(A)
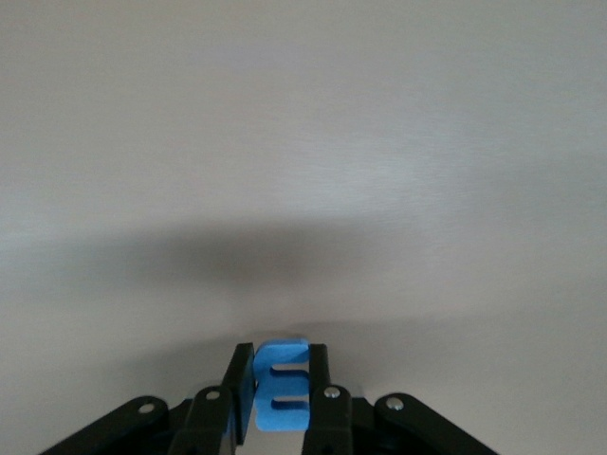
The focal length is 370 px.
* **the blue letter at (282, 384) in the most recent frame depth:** 15.1 cm.
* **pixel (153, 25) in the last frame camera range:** 16.8 cm.
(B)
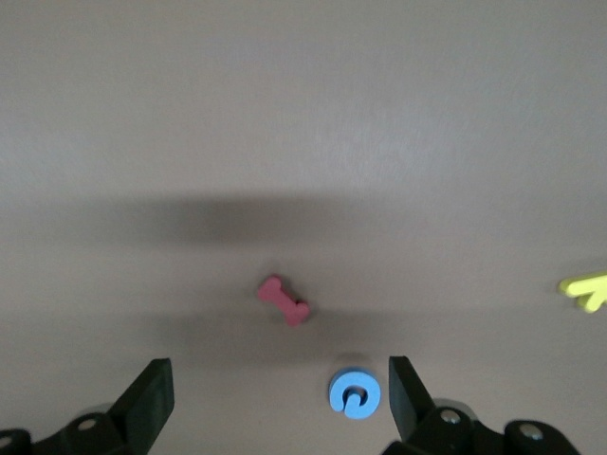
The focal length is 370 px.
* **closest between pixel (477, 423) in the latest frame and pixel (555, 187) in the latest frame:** Pixel (477, 423) in the latest frame.
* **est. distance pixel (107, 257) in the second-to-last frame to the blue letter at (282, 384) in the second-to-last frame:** 10.0 cm.
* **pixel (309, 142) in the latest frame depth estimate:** 21.8 cm.
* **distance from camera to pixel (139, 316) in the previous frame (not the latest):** 17.2 cm.
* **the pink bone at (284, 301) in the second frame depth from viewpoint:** 22.5 cm.
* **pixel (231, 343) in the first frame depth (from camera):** 17.2 cm.
